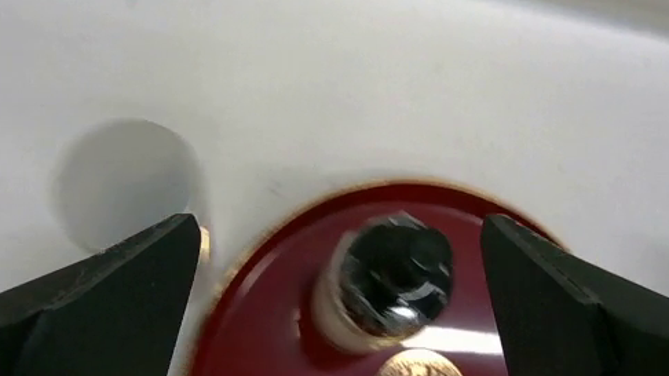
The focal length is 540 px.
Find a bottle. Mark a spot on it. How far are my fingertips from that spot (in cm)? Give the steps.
Where the fingertips would meet: at (337, 227), depth: about 14.9 cm
Bottle: at (386, 277), depth: about 25.4 cm
Ahead = object depth - fingertip depth = 25.4 - 14.9 = 10.5 cm
Right of the fingertips: about 2.0 cm
Down from the fingertips: about 3.5 cm
Distance = sqrt(ahead^2 + right^2 + down^2) = sqrt(10.5^2 + 2.0^2 + 3.5^2) = 11.2 cm
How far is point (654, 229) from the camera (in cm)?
45.0
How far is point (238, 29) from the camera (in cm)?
43.5
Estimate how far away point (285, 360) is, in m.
0.343
